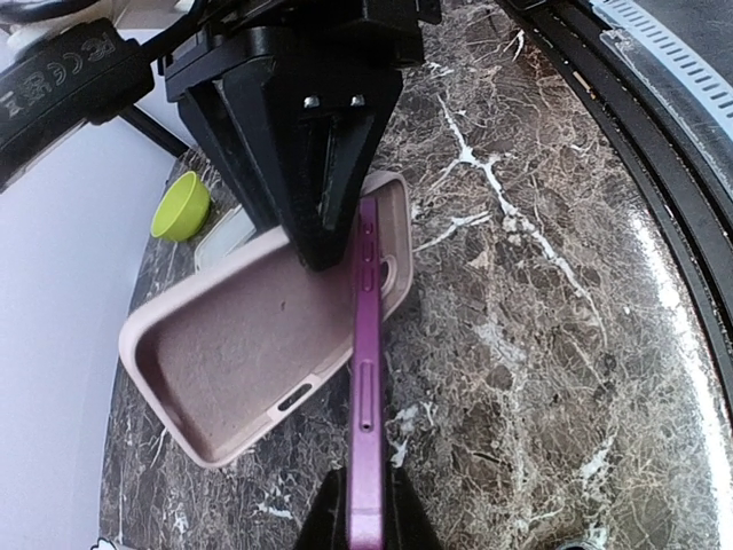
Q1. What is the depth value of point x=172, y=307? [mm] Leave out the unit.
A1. 109

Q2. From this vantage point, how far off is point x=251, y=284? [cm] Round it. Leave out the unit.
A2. 13

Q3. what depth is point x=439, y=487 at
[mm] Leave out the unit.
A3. 214

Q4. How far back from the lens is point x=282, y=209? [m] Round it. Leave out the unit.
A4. 0.13

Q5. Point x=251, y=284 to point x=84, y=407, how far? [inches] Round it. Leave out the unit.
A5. 23

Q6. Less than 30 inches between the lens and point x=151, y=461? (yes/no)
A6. yes

